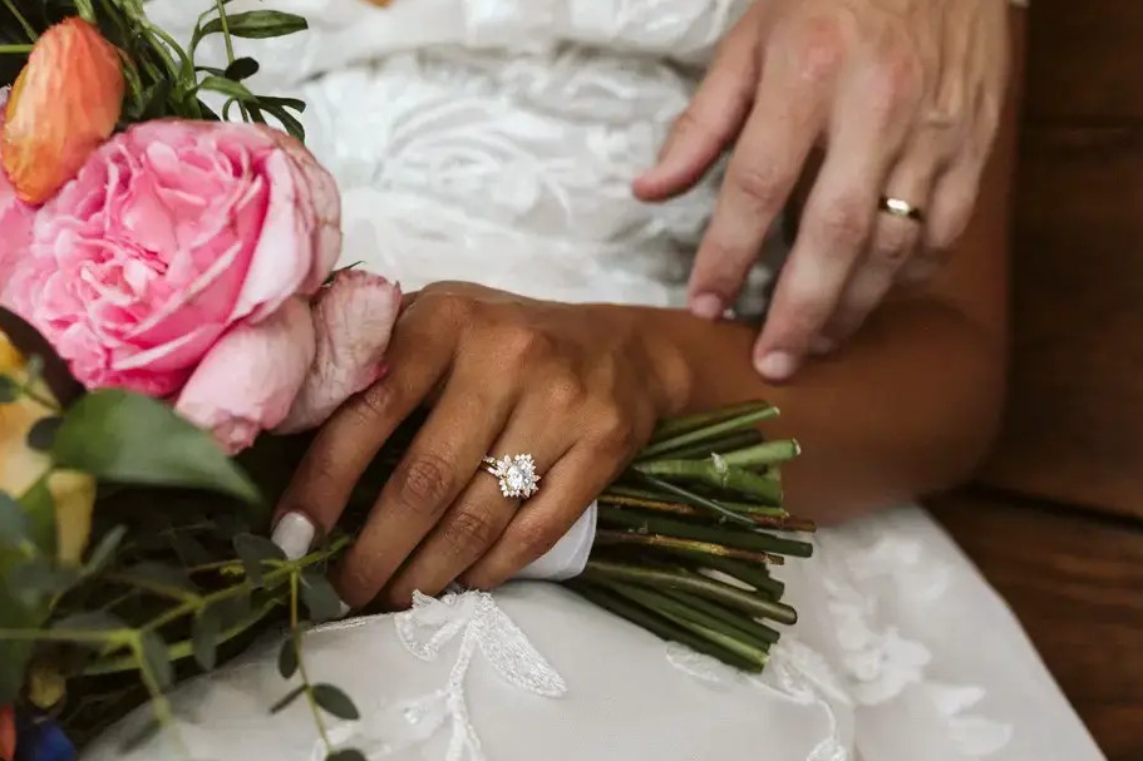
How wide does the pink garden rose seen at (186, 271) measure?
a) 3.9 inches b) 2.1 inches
a)
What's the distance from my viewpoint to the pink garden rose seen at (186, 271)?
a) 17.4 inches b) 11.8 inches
a)
